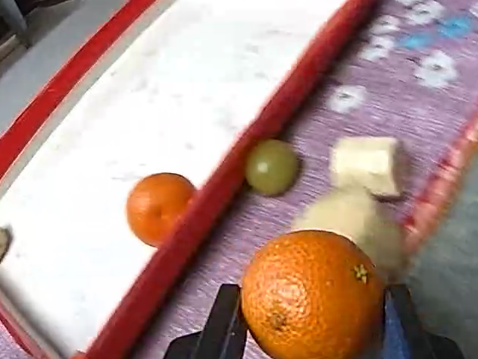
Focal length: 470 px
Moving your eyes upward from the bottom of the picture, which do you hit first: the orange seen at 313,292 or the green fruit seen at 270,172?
the orange

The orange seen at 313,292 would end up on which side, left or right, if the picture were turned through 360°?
right

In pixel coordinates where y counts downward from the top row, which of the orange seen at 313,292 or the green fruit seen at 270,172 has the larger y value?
the orange

